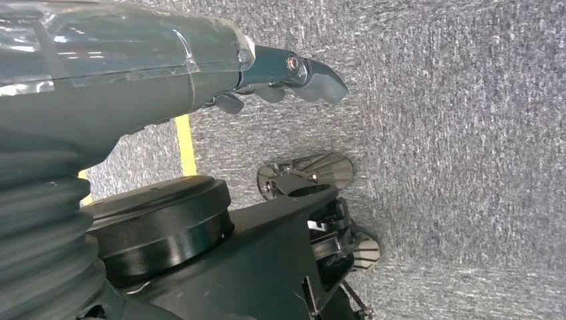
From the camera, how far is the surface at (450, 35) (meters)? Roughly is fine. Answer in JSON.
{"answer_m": 0.43}
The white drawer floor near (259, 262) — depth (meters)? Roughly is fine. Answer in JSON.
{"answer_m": null}
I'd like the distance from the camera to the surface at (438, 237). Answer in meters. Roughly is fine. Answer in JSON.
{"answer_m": 0.45}
